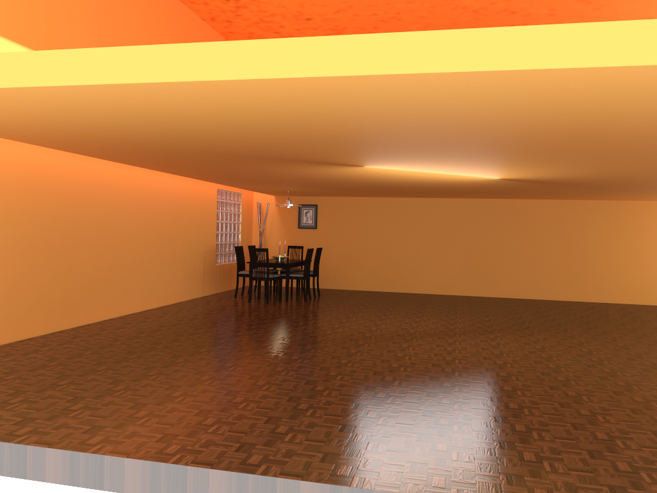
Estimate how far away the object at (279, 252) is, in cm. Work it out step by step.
Endpoints: (279, 241), (279, 261)
Real span ≈ 30.2 cm
Apparent span = 261 − 241 = 20 px
Focal length ≈ 570 px
Distance from the camera = focal length × real span ÷ apparent span = 570 × 30.2 ÷ 20 = 860.7 cm
